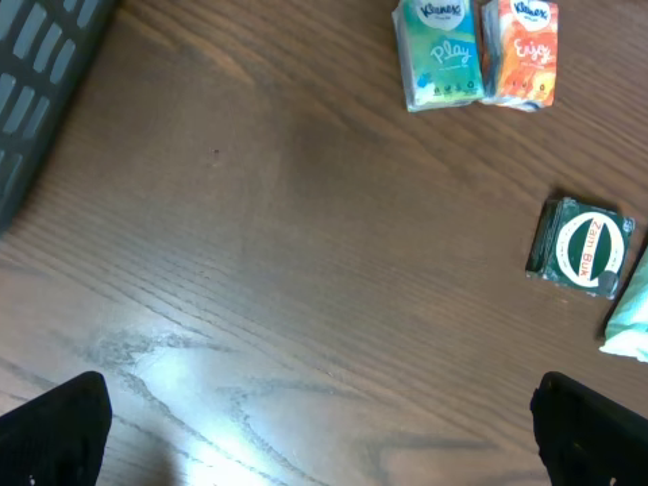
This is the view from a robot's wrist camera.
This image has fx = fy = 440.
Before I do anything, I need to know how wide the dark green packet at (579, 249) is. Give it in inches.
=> The true width of the dark green packet at (579, 249) is 2.6 inches.
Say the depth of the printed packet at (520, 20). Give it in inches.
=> In this image, the depth of the printed packet at (520, 20) is roughly 11.9 inches.
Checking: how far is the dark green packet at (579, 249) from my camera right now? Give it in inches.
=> The camera sees the dark green packet at (579, 249) at a depth of 12.7 inches.
